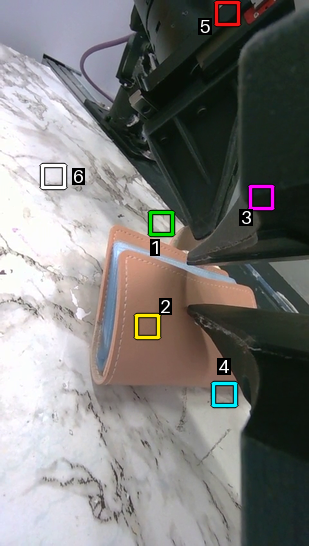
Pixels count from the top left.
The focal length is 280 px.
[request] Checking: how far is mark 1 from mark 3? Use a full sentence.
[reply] The actual distance between mark 1 and mark 3 is close to 10.4 inches.
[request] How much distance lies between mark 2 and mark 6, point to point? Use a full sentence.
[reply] Taking depth into account, mark 2 and mark 6 are 7.4 inches apart.
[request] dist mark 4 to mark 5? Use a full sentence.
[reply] A straight line from mark 4 to mark 5 would be 8.3 inches long.
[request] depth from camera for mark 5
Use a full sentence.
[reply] The depth of mark 5 is 5.7 inches.
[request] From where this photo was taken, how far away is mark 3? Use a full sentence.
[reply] The z-distance from the camera to mark 3 is 1.4 inches.
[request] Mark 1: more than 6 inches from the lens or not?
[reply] Yes
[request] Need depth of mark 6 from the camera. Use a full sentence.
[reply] Measured from the camera, mark 6 is 9.8 inches away.
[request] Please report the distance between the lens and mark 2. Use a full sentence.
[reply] Mark 2 has a depth from the camera of 4.9 inches.
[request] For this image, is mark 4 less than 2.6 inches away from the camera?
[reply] No
